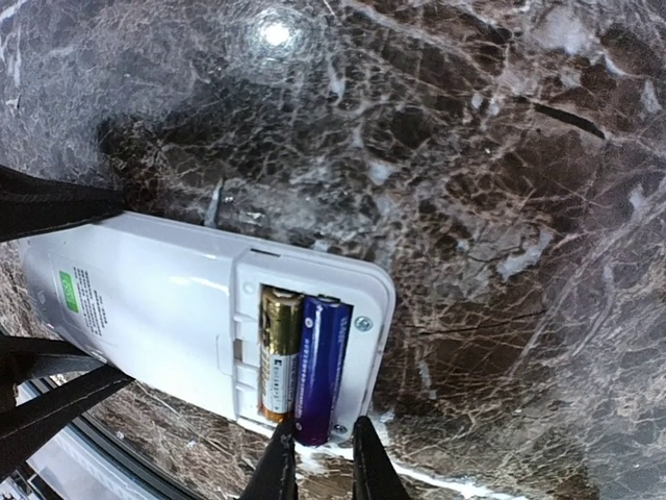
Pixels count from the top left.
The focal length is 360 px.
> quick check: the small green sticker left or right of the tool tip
left
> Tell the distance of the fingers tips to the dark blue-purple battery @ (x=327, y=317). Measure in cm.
4.2
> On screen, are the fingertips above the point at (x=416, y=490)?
yes
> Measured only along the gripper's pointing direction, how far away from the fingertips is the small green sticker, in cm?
2.3
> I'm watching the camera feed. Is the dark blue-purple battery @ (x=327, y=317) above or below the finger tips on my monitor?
above
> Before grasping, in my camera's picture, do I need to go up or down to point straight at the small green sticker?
up
